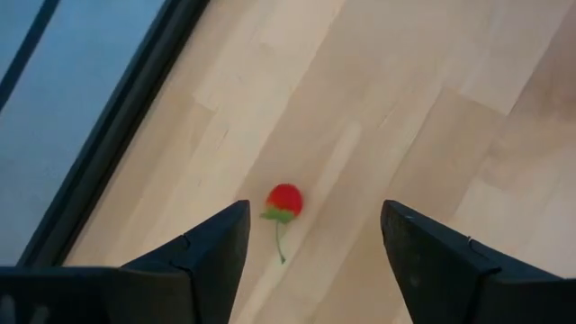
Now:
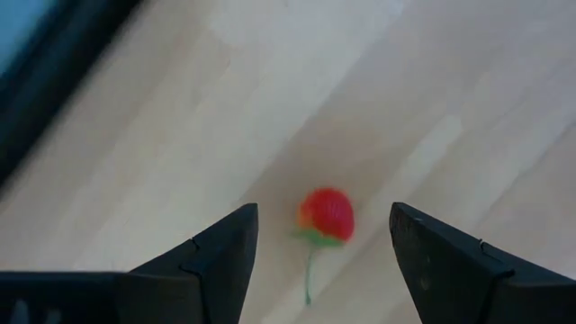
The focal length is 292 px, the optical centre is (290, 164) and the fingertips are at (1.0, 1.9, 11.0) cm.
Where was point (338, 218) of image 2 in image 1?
[290, 200]
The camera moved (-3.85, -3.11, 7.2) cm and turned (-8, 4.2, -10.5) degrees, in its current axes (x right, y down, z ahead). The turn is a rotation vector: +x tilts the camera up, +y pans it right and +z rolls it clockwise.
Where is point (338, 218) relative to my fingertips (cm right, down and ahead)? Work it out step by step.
In image 1: (290, 200)
Lens distortion: small
Corrected for the turn = (290, 200) rotated by (8, -4.2, 10.5) degrees = (266, 157)
Parallax in x = 266 - 338 = -72 px
Pixels from centre = 266 - 290 = -24 px
Depth = (focal length * move right - pixels from centre * move ahead) / parallax = (292 * (-3.85) - (-24) * 7.2) / (-72) = (-1124.2 - (-172.8)) / (-72) = -951.4 / (-72) = 13.2 cm
Right of the camera = (x - centre x) * depth / focal length = (338 - 290) * 13.2 / 292 = 2.2 cm
Down from the camera = (y - centre y) * depth / focal length = (218 - 164) * 13.2 / 292 = 2.4 cm
From the fingertips = (right, down, depth) - fingertips = (2.2, 2.4, 13.2) - (1.0, 1.9, 11.0) = (1.2, 0.5, 2.2) cm
Is that point where the fingertips would close? no
